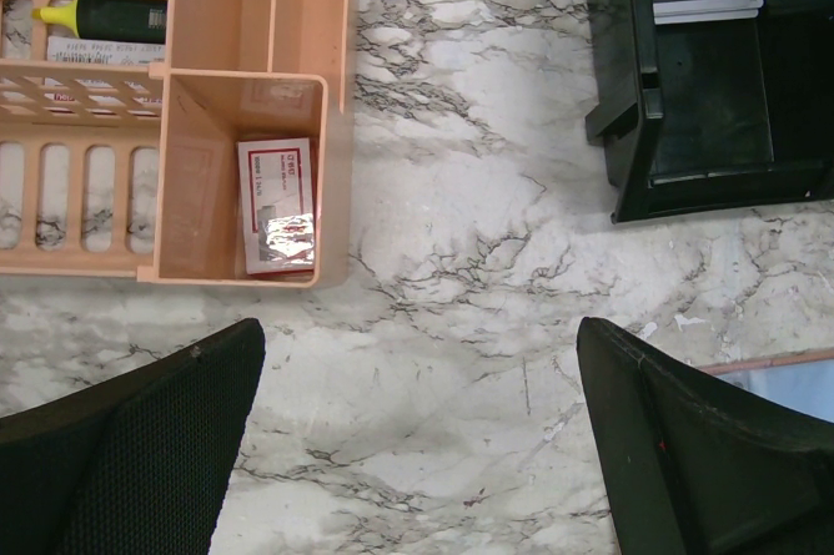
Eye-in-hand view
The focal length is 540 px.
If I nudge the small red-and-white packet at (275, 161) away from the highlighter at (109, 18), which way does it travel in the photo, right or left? right
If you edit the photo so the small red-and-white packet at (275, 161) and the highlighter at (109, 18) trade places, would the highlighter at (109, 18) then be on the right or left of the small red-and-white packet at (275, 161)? right
